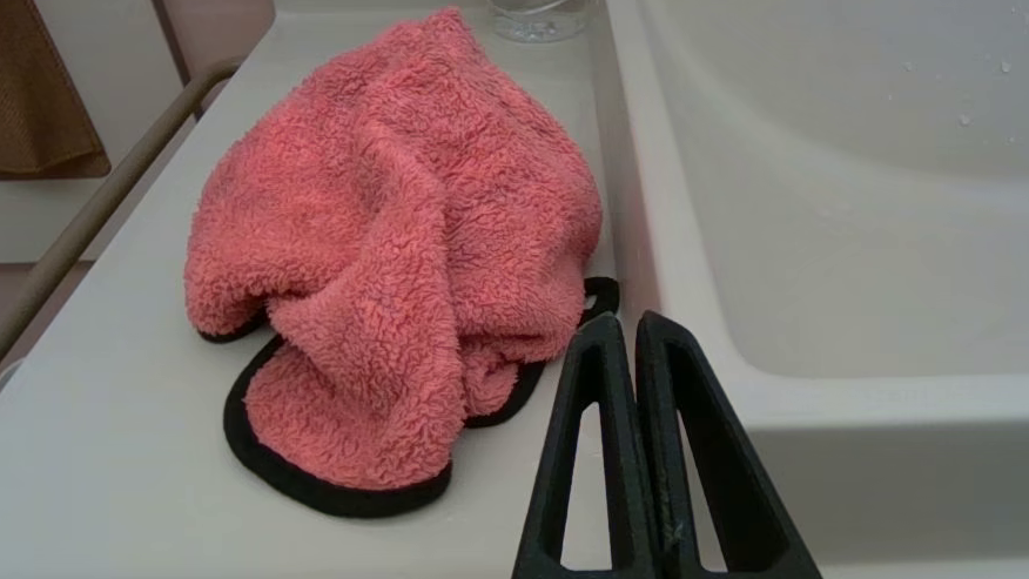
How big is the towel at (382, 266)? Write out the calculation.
Real size ≈ 14.1 cm
Endpoints: (247, 389), (550, 115)
Size in pixels = √((550 − 247)² + (389 − 115)²) = 409 px
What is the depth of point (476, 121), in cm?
24.4
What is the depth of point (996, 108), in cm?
45.4
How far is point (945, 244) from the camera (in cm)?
42.5
